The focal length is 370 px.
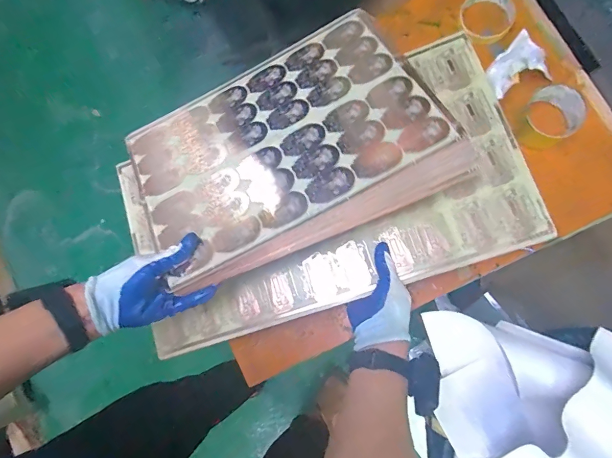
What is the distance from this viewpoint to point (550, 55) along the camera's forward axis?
0.60 metres

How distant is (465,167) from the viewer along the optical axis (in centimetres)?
49.6

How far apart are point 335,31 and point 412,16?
133 millimetres

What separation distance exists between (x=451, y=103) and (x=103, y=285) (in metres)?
0.55

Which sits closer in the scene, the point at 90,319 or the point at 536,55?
the point at 90,319

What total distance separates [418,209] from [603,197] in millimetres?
272

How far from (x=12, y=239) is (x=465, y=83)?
5.268 feet

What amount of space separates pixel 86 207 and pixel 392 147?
1290 millimetres

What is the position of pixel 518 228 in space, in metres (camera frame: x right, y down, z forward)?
(0.300, 0.000, 0.530)

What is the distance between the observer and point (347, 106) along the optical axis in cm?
55.6

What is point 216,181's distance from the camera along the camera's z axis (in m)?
0.56

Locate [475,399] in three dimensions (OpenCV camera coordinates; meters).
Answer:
(0.276, 0.279, 0.611)

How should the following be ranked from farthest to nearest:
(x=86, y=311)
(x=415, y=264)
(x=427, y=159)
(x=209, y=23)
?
1. (x=209, y=23)
2. (x=415, y=264)
3. (x=427, y=159)
4. (x=86, y=311)

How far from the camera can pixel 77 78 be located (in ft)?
4.71

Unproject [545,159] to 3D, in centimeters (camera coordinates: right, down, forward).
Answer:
(36.8, -10.7, 57.6)

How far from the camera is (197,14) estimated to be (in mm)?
1362

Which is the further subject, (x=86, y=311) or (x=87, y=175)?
(x=87, y=175)

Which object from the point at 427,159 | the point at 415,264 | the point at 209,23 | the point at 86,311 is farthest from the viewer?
the point at 209,23

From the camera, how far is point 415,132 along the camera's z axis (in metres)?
0.51

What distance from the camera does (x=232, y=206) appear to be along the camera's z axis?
532 millimetres

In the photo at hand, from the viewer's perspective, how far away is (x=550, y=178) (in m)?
0.57

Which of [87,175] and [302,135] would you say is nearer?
[302,135]

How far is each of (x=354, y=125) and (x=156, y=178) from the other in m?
0.31
